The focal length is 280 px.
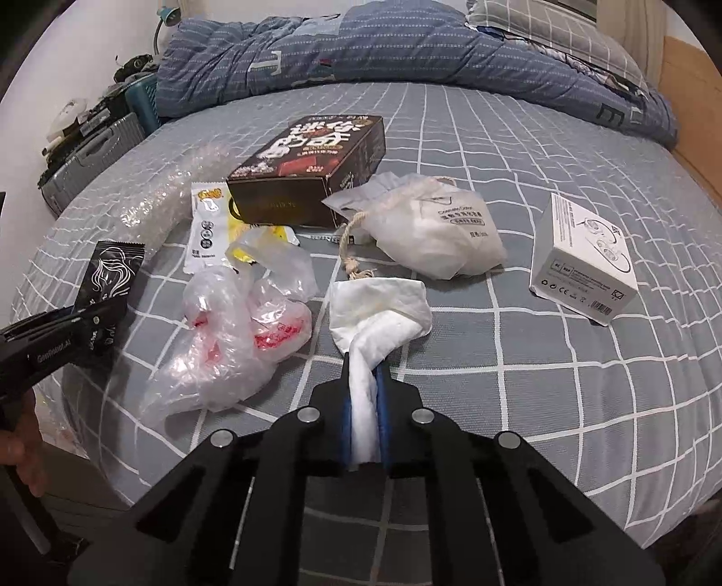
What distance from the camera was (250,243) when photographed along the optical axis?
116 mm

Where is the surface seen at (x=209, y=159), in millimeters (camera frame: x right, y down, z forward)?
(-159, -136, 223)

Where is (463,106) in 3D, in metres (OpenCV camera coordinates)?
(0.201, -0.395, 0.462)

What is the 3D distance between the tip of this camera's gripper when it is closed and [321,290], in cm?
6.1

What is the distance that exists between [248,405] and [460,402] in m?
0.100

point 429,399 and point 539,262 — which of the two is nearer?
point 429,399

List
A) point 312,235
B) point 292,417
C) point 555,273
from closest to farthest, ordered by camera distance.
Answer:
1. point 292,417
2. point 555,273
3. point 312,235

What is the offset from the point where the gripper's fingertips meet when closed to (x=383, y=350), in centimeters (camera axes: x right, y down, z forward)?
(0.5, -1.3, -1.7)

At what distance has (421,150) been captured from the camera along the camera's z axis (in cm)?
28.8

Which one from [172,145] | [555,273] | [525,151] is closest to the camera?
[555,273]

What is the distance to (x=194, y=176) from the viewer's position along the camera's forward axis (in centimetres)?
21.0

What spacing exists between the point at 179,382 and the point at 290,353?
2.15 inches

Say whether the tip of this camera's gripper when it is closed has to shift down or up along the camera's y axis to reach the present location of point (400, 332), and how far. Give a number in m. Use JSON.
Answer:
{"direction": "up", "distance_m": 0.020}

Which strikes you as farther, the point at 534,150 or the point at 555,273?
the point at 534,150

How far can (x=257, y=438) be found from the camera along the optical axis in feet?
0.221

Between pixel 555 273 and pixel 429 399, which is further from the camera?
pixel 555 273

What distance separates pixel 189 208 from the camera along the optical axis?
0.676 feet

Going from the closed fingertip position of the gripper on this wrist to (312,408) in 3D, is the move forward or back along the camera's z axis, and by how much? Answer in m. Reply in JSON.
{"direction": "back", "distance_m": 0.053}

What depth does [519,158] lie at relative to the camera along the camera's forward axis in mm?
278

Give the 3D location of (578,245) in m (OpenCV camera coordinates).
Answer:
(0.125, -0.029, 0.129)

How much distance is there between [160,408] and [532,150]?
467 mm

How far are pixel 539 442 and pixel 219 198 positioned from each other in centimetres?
29.0

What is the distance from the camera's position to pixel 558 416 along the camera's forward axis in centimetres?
10.5

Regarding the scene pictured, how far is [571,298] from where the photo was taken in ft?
0.467

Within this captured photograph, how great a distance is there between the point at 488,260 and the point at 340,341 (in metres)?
0.097

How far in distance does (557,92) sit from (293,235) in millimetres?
853

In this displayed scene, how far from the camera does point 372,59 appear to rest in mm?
564
